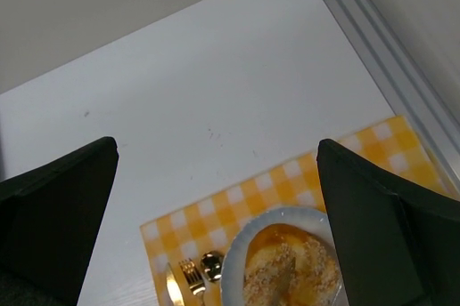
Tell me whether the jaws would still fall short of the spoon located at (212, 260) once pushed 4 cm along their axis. Yes.
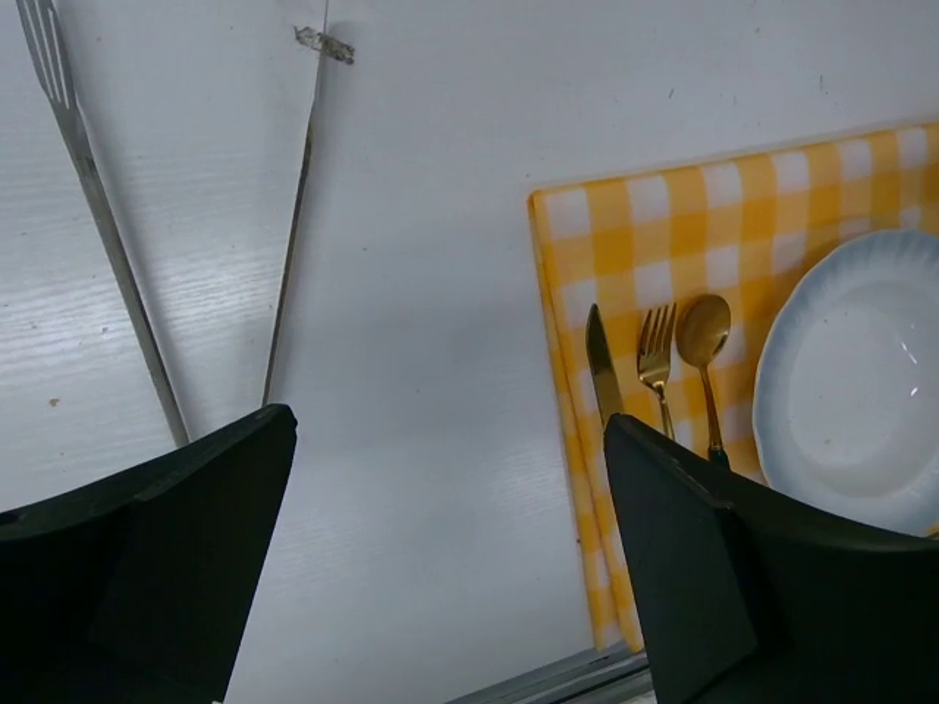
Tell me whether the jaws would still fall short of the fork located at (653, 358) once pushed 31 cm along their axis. No.
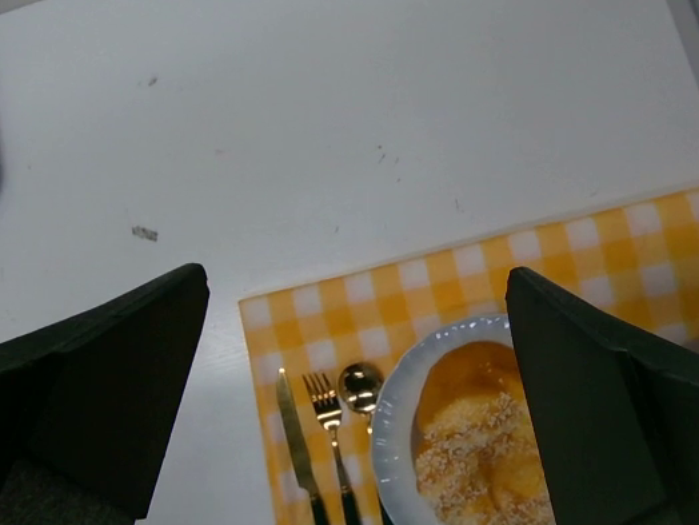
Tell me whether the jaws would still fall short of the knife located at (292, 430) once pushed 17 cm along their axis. No.
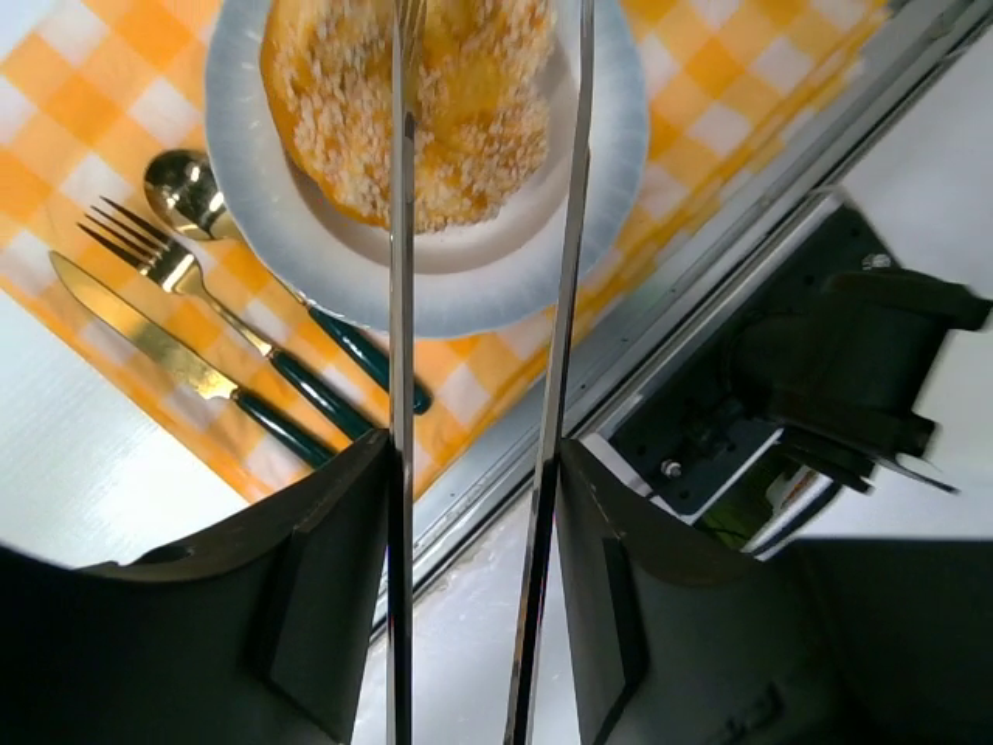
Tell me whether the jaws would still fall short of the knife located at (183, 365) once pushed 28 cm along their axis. No.
